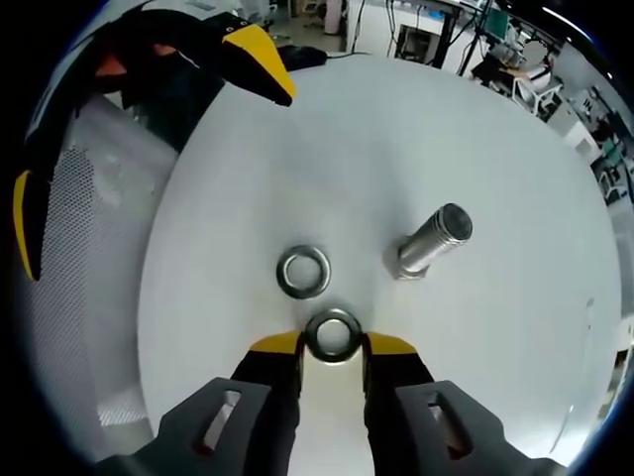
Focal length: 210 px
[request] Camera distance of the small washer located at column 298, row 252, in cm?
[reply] 14.1 cm.
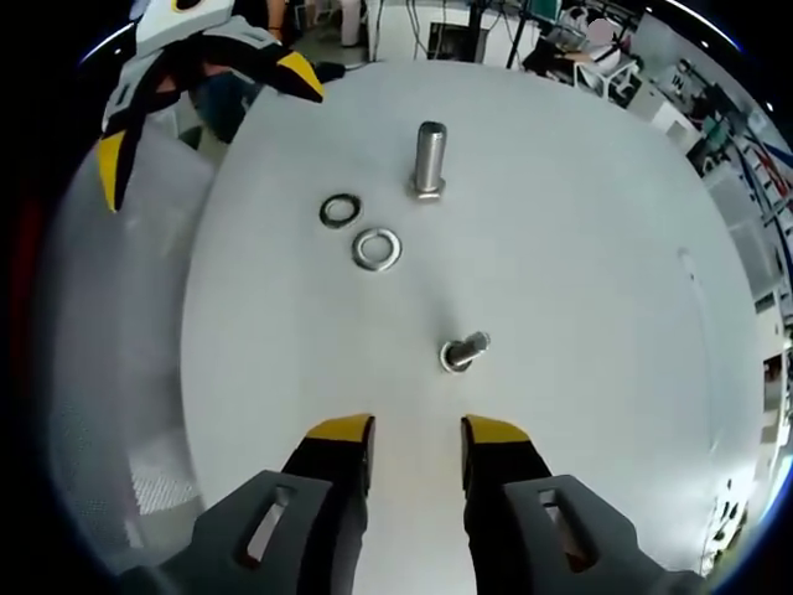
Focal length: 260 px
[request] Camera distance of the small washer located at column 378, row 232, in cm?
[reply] 18.9 cm.
